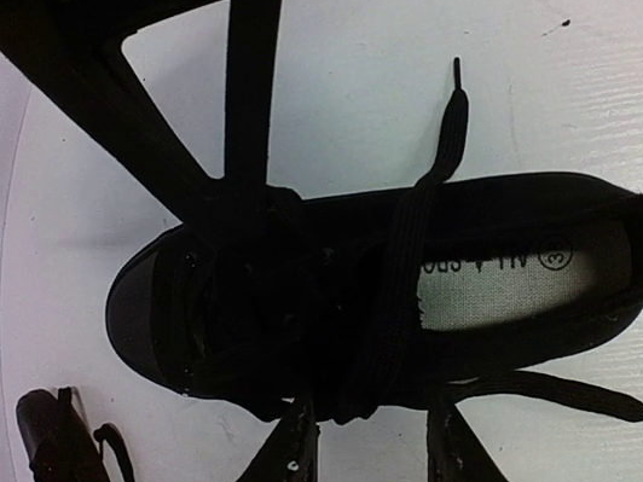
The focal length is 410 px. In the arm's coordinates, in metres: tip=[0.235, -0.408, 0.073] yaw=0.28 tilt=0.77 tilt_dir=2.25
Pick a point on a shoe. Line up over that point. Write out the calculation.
Shoe: at (65, 459)
Spot straight below the gripper: (419, 382)
Offset right in the image ≈ -0.260 m
Offset up in the image ≈ -0.105 m
Image right, in the arm's axes = (cos(yaw), sin(yaw)) = (cos(0.28), sin(0.28)) = (0.961, 0.276)
Image up, in the arm's axes = (-sin(yaw), cos(yaw)) = (-0.276, 0.961)
Move = offset right × image right + offset up × image up = -0.260 × (0.961, 0.276) + (-0.105) × (-0.276, 0.961) = (-0.221, -0.173) m
Target = tip + move = (0.235, -0.408) + (-0.221, -0.173) = (0.014, -0.581) m
Distance to move = √((-0.221)² + (-0.173)²) = 0.281 m
Lined up already (within 0.02 m)? 0.281 ≥ 0.02, so no
